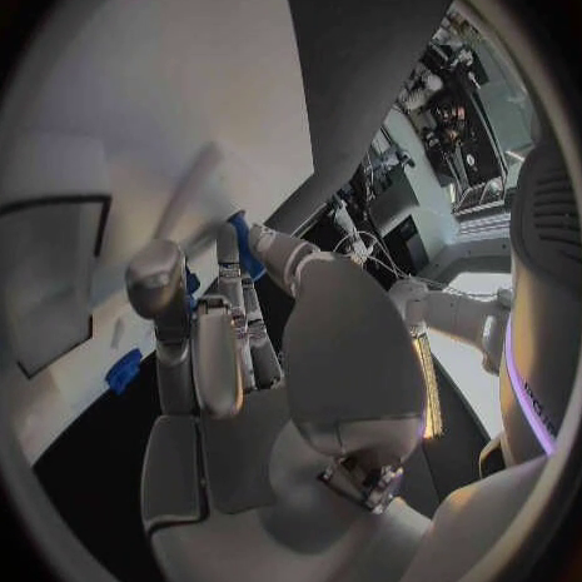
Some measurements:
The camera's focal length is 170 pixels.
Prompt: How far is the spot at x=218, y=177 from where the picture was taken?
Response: 3.1 in

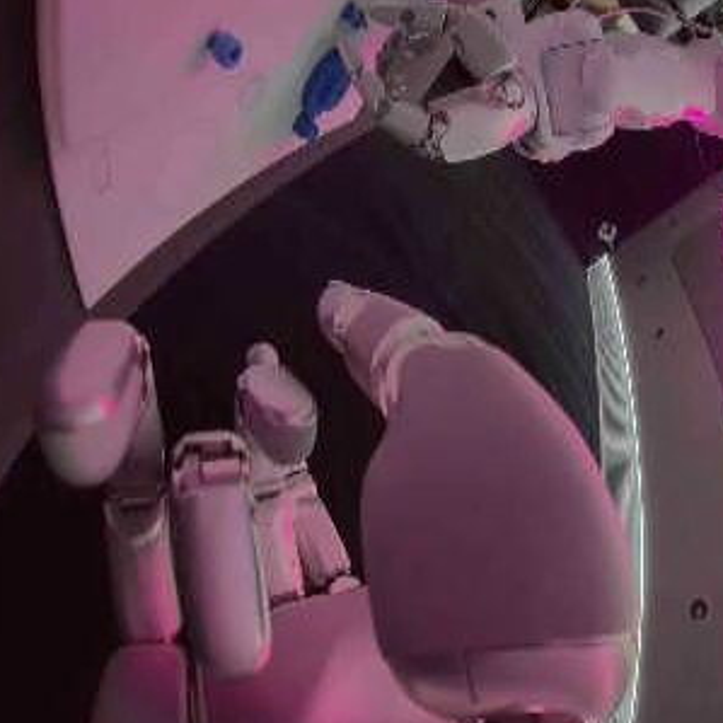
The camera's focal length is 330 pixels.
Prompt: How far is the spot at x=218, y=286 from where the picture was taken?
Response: 13.0 in

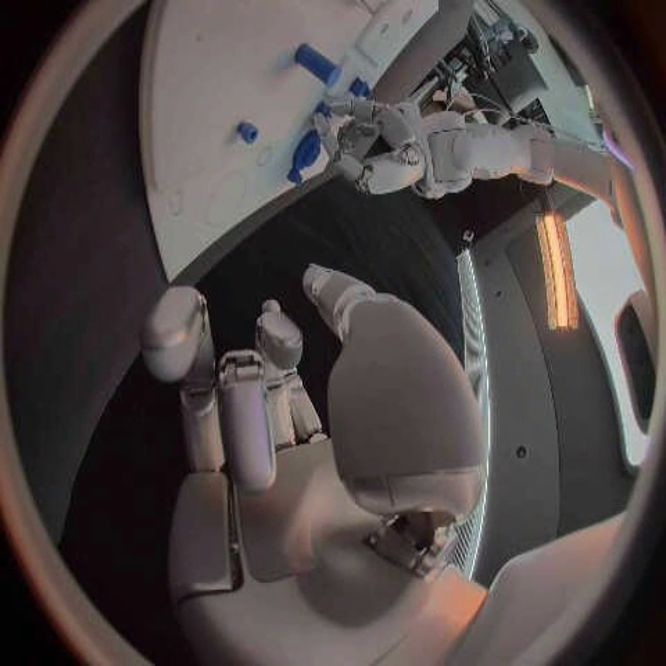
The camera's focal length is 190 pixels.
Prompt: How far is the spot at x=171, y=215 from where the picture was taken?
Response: 4.7 in

